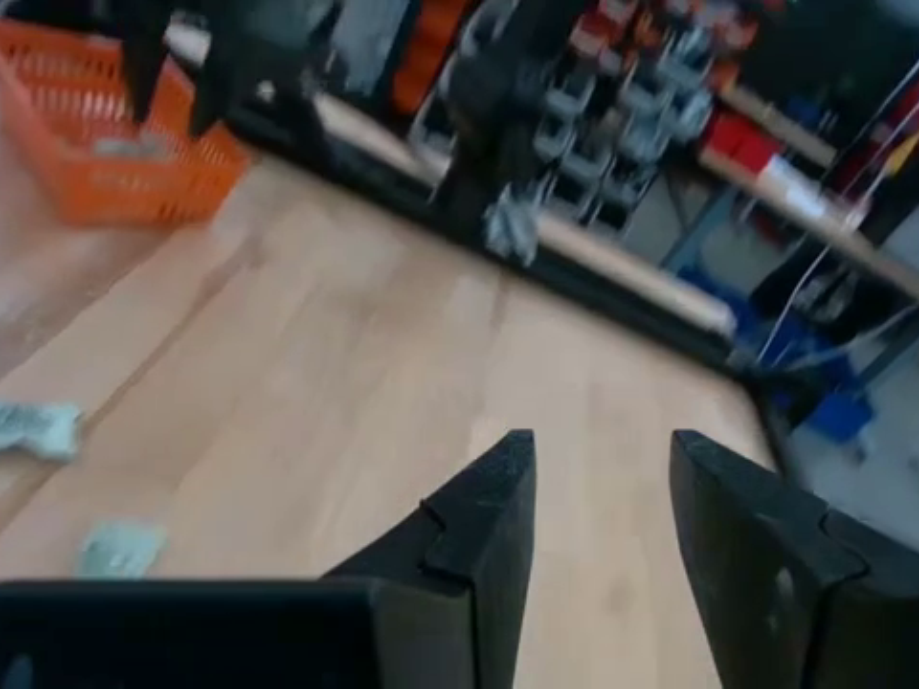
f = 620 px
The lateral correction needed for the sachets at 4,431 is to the left.
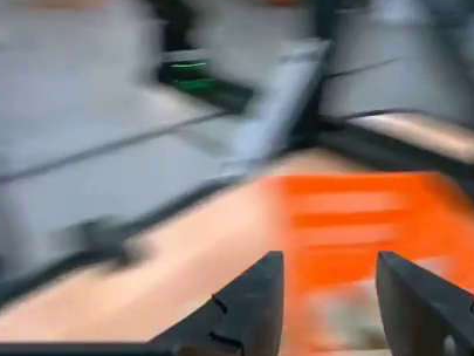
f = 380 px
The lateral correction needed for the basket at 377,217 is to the right.
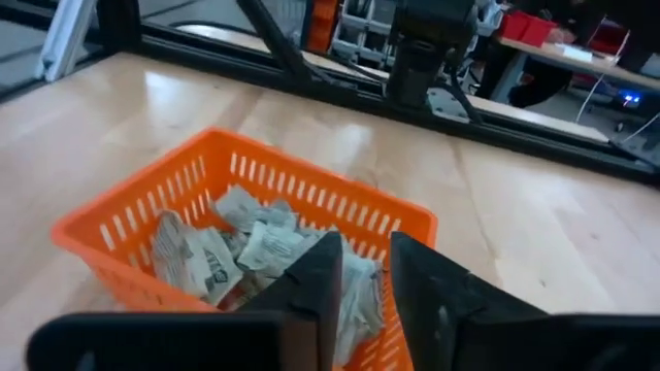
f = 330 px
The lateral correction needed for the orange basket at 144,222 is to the left.
